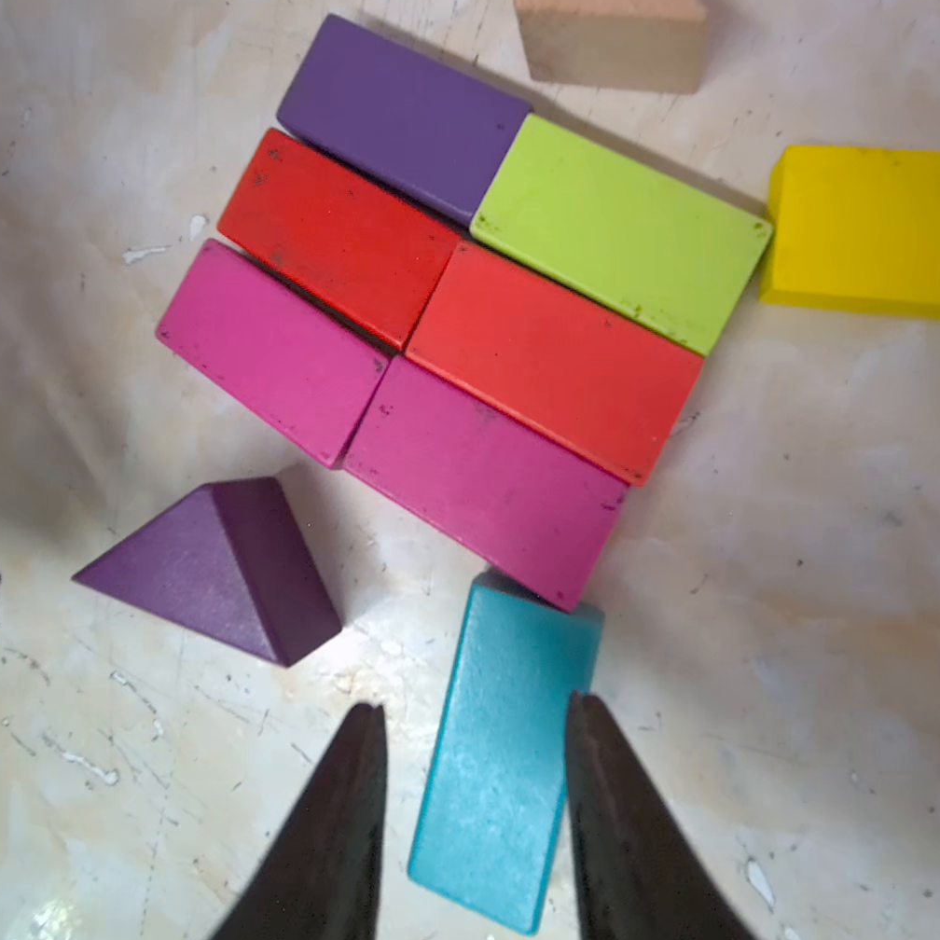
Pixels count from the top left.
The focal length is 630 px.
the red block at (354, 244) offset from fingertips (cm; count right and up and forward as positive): -3.0, 4.6, 8.9
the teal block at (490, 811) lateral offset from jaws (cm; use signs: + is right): 0.3
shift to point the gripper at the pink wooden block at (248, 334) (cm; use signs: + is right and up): -5.8, 2.6
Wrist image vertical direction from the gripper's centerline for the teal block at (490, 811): down
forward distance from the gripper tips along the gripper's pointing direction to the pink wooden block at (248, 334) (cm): 8.3
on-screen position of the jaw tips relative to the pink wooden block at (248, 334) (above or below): below
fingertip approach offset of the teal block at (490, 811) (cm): 1.9
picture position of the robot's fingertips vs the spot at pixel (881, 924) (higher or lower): higher
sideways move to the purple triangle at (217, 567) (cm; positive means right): -5.6
